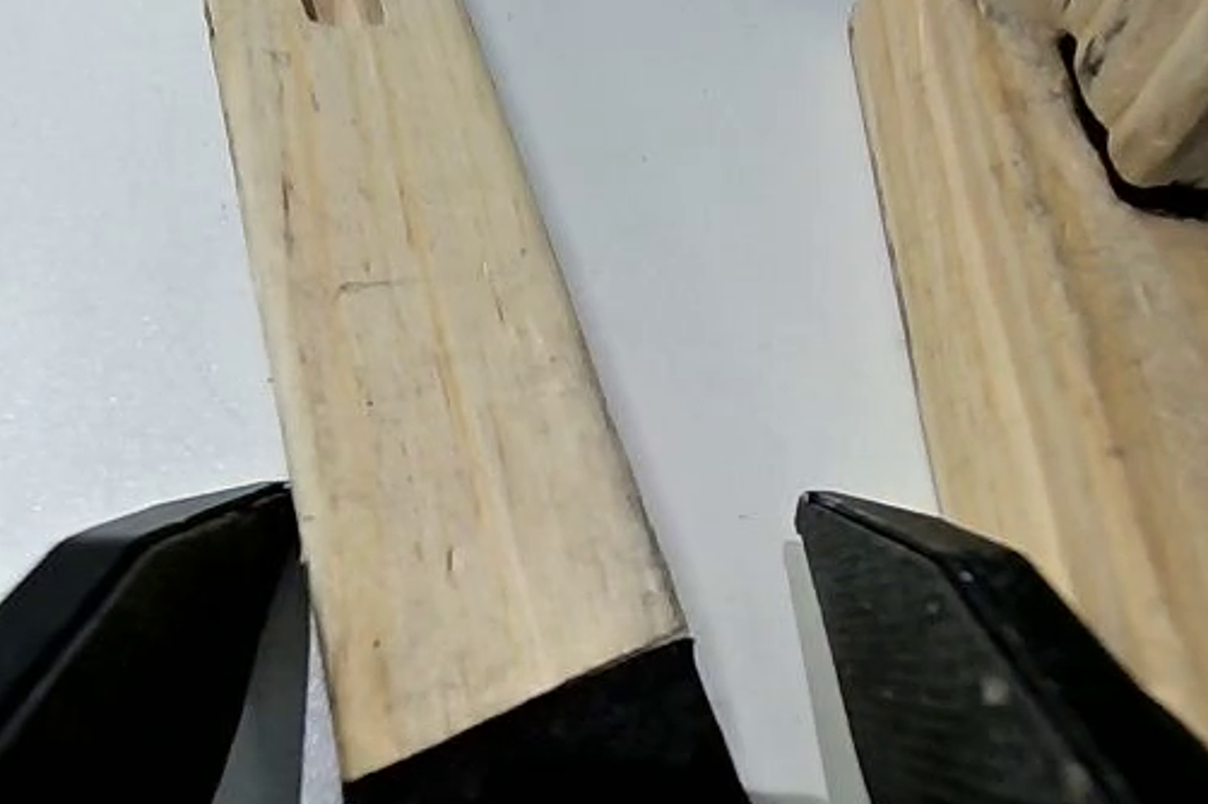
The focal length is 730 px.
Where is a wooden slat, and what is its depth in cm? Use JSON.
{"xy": [477, 538], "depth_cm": 8.1}
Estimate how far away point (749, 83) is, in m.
0.149
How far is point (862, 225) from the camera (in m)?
0.141
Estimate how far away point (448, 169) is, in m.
0.105
